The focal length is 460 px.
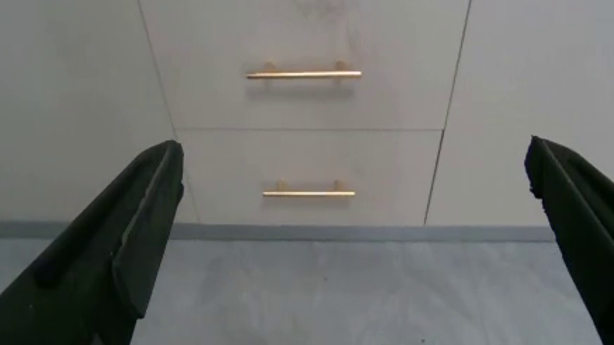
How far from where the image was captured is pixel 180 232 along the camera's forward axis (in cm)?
97.3

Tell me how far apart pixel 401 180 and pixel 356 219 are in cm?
12.8

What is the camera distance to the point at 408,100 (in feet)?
2.269

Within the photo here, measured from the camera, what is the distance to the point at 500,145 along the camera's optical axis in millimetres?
756

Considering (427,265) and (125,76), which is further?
(427,265)

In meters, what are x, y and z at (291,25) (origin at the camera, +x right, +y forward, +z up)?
(-0.020, 0.609, 0.195)

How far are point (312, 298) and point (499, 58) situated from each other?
0.538 metres

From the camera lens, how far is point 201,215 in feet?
2.916

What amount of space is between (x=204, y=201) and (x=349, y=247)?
0.308 meters

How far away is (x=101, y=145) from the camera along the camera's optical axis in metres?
0.773

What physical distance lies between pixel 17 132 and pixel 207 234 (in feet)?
1.277

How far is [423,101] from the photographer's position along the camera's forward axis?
694 mm

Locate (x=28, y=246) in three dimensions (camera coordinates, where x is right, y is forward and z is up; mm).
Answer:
(-585, 995, -155)

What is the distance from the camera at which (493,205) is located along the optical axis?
864 mm

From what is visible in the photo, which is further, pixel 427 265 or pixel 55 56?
pixel 427 265

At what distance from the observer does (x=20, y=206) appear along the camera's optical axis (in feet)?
2.992

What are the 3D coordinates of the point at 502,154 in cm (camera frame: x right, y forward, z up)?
(33.2, 77.2, 3.0)

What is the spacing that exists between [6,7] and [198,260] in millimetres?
556

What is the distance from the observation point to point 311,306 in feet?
2.868

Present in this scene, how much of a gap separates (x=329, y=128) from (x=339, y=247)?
320 millimetres

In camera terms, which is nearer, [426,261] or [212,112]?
[212,112]
